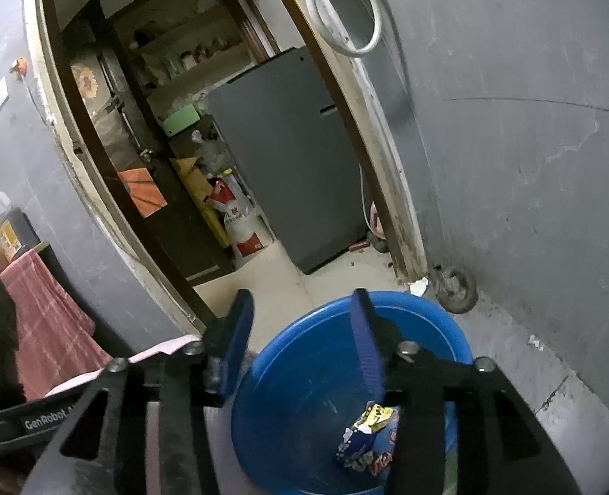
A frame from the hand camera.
### Find the depth of the grey wall at column 520, row 151. (Unit: cm)
The depth is 33.7 centimeters.

### Please compute the straight-line distance between the red-white sack at column 239, row 220 and the grey wall at column 520, row 151. (Unit: cm)
It comes to 141.5 centimeters.

### From where this photo was taken, how far away is the spot at column 504, row 164, in cm?
About 39.5 centimeters.

